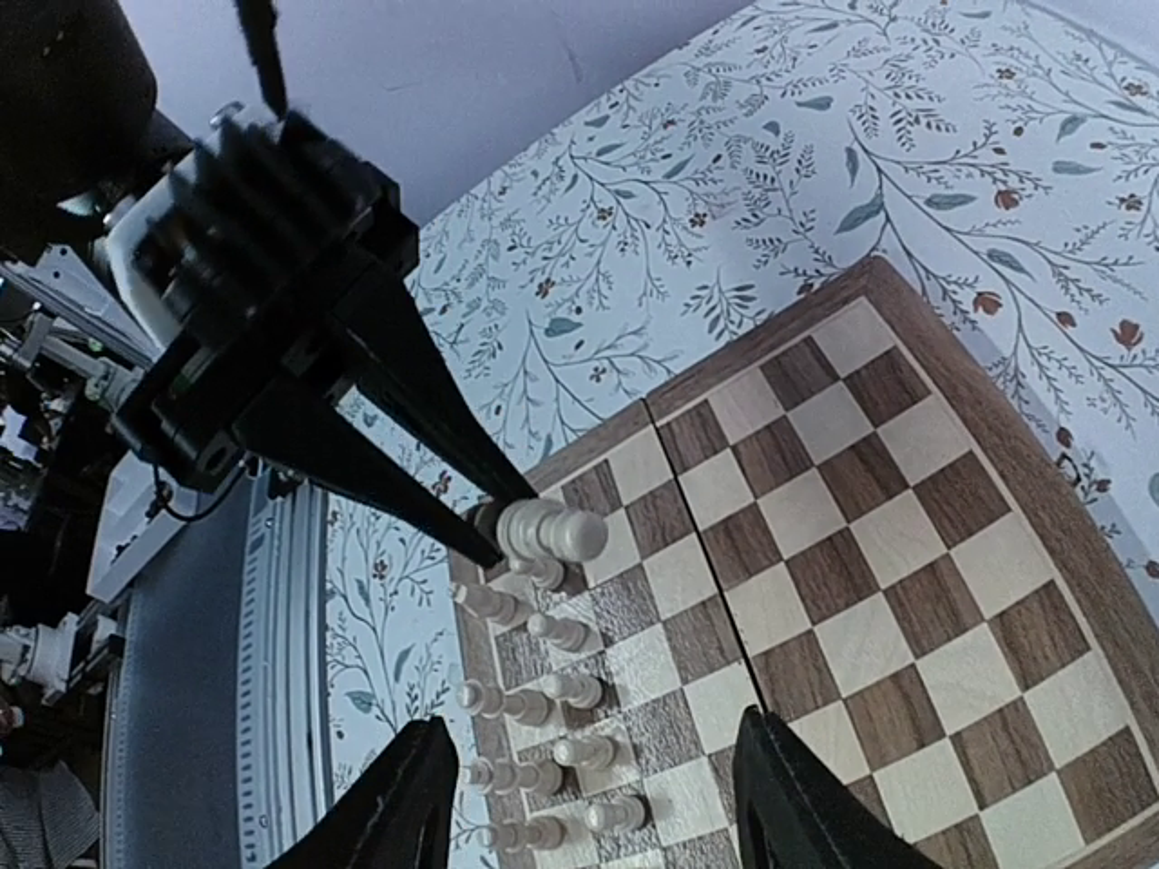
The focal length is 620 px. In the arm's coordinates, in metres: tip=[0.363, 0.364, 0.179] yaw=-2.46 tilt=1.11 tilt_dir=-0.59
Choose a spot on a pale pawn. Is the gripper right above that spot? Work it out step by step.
Pale pawn: at (589, 752)
Where the gripper would land: (808, 754)
Error right in the image ≈ -0.079 m
Error up in the image ≈ 0.009 m
Image right, in the arm's axes = (cos(yaw), sin(yaw)) = (cos(-2.46), sin(-2.46)) = (-0.777, -0.630)
Image up, in the arm's axes = (-sin(yaw), cos(yaw)) = (0.630, -0.777)
Move = error right × image right + error up × image up = -0.079 × (-0.777, -0.630) + 0.009 × (0.630, -0.777) = (0.067, 0.043) m
New position = tip + move = (0.363, 0.364) + (0.067, 0.043) = (0.430, 0.407) m
Length of the move = √(0.067² + 0.043²) = 0.080 m
Lined up (within 0.02 m)? 0.080 ≥ 0.02, so no
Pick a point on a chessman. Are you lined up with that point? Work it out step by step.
Chessman: at (545, 534)
Where the gripper would land: (808, 754)
Error right in the image ≈ -0.029 m
Error up in the image ≈ 0.057 m
Image right, in the arm's axes = (cos(yaw), sin(yaw)) = (cos(-2.46), sin(-2.46)) = (-0.777, -0.630)
Image up, in the arm's axes = (-sin(yaw), cos(yaw)) = (0.630, -0.777)
Move = error right × image right + error up × image up = -0.029 × (-0.777, -0.630) + 0.057 × (0.630, -0.777) = (0.058, -0.026) m
New position = tip + move = (0.363, 0.364) + (0.058, -0.026) = (0.421, 0.338) m
Length of the move = √(0.058² + (-0.026)²) = 0.064 m
Lined up (within 0.02 m)? 0.064 ≥ 0.02, so no
